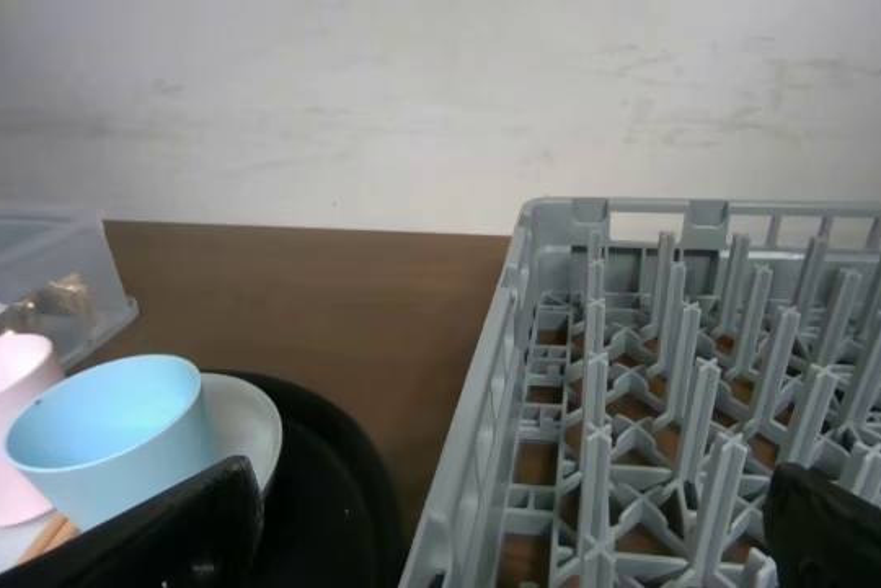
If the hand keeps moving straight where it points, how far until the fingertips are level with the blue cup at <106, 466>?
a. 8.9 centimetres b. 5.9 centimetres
a.
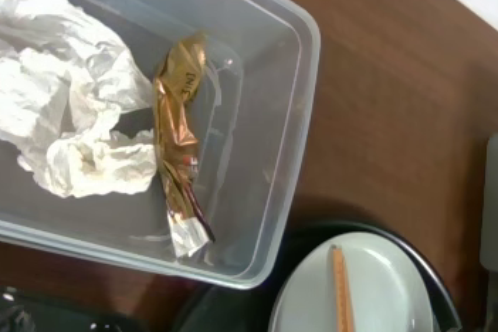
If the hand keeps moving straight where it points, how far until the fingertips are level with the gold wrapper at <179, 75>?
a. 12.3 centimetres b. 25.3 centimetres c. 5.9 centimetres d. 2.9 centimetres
b.
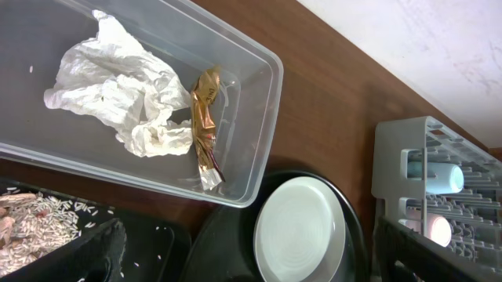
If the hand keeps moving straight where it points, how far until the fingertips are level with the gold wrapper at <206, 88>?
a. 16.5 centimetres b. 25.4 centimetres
b.
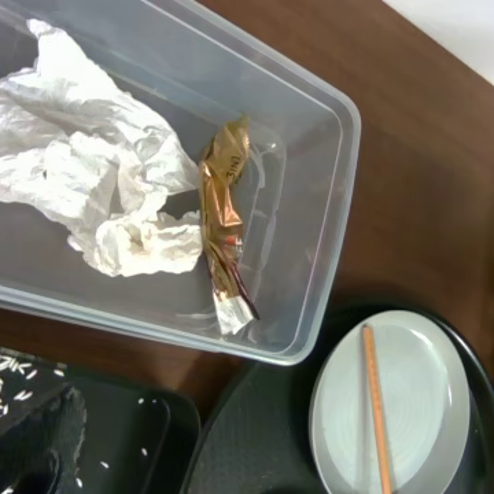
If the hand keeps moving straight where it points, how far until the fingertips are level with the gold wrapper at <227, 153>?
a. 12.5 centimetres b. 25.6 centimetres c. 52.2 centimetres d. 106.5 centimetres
b.
